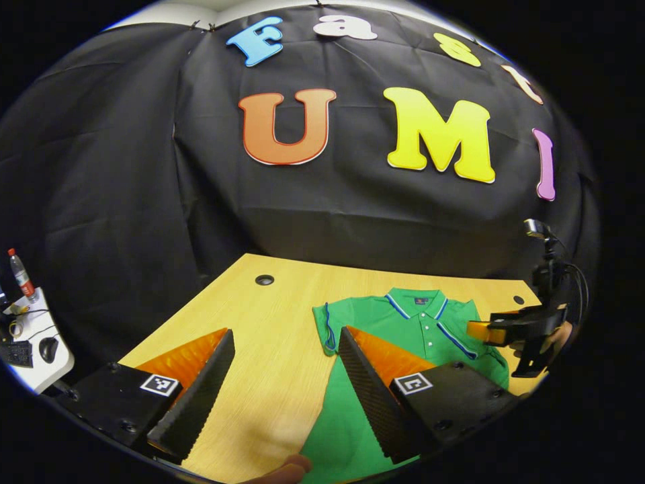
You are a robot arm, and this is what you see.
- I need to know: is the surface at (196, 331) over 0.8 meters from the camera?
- No
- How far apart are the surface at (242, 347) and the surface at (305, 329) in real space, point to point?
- 13.3 centimeters
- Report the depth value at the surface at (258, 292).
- 51.0 centimeters
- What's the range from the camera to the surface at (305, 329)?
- 40.2 centimeters
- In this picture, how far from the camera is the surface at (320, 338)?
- 37.5 centimeters
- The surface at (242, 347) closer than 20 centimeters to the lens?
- No
